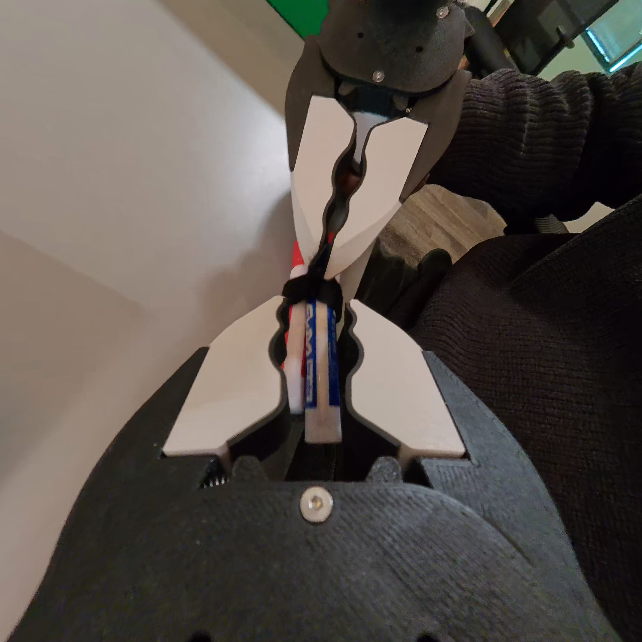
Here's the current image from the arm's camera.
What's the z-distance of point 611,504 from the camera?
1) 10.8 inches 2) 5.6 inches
2
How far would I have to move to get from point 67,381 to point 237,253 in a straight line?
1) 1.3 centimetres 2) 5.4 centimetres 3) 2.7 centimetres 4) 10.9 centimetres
4
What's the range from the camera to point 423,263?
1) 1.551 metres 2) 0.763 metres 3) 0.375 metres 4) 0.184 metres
3
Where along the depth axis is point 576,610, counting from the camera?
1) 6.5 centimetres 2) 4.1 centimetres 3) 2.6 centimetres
2
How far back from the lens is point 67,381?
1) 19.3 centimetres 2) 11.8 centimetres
2
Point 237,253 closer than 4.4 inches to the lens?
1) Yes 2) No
2
